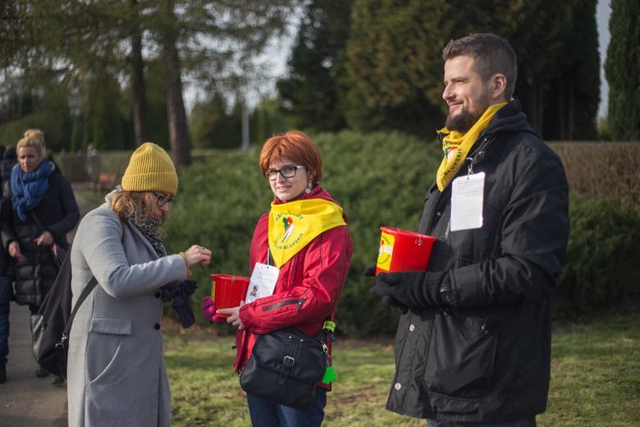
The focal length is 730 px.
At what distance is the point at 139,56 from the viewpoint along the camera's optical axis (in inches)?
585

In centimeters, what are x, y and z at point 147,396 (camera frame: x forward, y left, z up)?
(318, 76, -80)

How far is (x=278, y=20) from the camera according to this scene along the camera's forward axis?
14.2 metres

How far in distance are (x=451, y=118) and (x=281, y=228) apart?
0.97 meters

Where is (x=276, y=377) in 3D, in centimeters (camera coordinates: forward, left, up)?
(300, 18, -68)

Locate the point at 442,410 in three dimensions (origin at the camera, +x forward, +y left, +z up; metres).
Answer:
(2.52, -0.43, -0.69)

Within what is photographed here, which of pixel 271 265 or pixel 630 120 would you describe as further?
pixel 630 120

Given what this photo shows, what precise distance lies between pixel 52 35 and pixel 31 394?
8824 mm

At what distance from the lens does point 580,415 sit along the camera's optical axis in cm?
493

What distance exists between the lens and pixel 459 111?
2.63 meters

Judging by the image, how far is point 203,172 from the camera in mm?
12281

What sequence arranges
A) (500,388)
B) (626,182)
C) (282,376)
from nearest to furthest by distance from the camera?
(500,388) < (282,376) < (626,182)

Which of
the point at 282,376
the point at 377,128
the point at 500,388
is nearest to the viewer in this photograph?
the point at 500,388

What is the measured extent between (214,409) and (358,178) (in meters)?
5.14

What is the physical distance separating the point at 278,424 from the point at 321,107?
18.2 m

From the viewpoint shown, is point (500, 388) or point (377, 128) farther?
point (377, 128)

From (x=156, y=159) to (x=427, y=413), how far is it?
1593mm

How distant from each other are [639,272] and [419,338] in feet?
23.0

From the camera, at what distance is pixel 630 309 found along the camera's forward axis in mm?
8461

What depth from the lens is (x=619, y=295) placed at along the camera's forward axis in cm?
859

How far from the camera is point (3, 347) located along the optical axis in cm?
604

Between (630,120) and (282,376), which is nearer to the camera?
(282,376)

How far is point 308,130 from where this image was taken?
19.9 metres
